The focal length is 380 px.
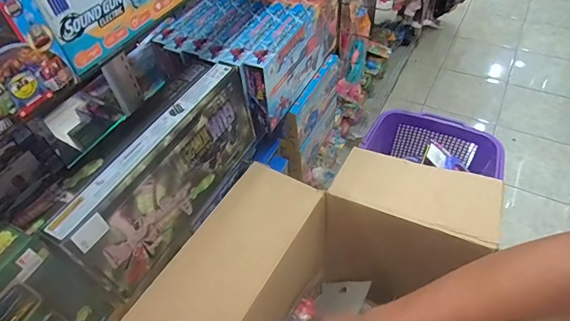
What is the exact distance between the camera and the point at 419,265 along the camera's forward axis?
658 mm

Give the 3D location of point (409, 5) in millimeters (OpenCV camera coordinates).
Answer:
(685, -851, 2087)

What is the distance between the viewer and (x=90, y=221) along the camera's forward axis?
0.55 meters

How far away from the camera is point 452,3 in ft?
7.41

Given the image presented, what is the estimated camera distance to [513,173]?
1.80 metres

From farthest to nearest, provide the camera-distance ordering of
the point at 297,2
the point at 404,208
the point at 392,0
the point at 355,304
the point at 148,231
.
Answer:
the point at 392,0 > the point at 297,2 > the point at 355,304 > the point at 148,231 > the point at 404,208

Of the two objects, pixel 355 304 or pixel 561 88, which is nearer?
pixel 355 304

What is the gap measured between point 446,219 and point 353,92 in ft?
4.59

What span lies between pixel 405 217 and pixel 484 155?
0.42 metres

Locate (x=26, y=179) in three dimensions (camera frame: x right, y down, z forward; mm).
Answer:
(-528, 38, 777)

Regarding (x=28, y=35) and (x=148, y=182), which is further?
(x=148, y=182)

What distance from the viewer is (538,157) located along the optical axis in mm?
1815

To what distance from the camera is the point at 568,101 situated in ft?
6.63

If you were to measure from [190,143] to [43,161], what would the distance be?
1.143 ft

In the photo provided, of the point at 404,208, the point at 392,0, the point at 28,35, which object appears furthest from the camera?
the point at 392,0

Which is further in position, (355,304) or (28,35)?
(355,304)

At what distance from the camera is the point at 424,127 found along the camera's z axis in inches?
35.58

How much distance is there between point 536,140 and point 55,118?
2062 mm

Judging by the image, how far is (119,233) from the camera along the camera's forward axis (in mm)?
598

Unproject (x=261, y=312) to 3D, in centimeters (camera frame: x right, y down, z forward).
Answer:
(-4.2, 26.6, 66.4)

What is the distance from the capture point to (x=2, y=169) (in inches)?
28.77

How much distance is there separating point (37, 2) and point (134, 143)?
287 millimetres

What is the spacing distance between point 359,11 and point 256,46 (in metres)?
0.75
